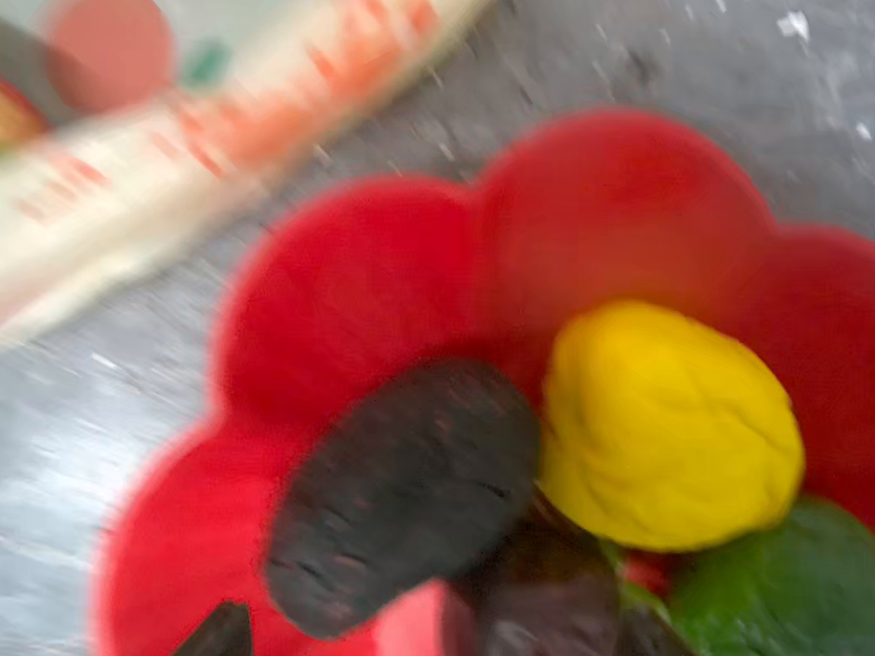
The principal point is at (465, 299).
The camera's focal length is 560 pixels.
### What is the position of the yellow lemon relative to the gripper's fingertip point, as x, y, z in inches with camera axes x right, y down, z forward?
[2.4, -0.7, 1.9]

